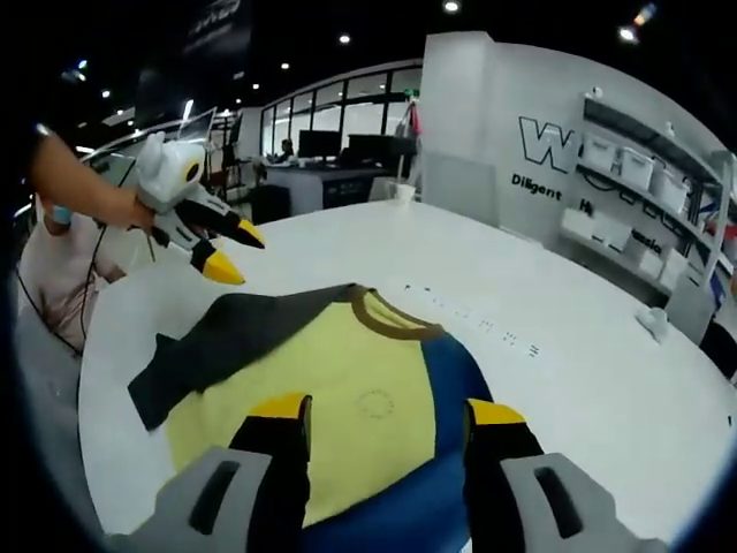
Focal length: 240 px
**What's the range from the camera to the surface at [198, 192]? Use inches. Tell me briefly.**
Close to 8.6 inches.

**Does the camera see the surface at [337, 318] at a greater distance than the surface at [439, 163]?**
No

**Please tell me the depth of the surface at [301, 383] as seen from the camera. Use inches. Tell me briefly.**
The depth is 8.9 inches.

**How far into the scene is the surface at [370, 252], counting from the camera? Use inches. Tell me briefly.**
Approximately 20.0 inches.

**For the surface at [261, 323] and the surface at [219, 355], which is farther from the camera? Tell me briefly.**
the surface at [261, 323]

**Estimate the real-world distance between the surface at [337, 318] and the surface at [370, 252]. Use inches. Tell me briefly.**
Just about 8.9 inches.

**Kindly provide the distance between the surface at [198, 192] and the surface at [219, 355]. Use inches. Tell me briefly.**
Just about 7.8 inches.

